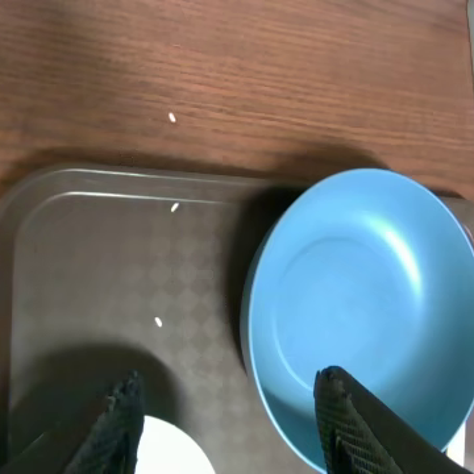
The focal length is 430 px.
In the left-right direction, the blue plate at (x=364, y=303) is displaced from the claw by 0.107m to the right.
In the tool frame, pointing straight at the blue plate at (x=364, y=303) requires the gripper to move down.
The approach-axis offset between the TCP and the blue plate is 0.203m.
